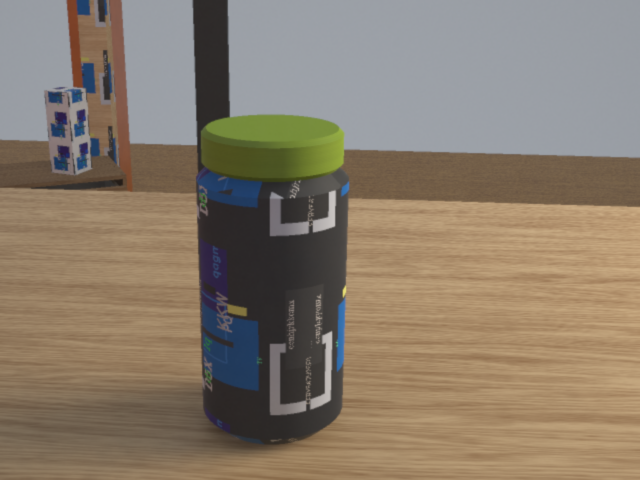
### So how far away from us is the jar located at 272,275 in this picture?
approx. 31.5 cm

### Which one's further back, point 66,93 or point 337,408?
point 66,93

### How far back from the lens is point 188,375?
approx. 40.0 cm

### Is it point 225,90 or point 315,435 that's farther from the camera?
point 225,90

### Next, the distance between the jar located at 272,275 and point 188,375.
approx. 10.9 cm

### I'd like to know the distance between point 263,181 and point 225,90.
approx. 247.3 cm

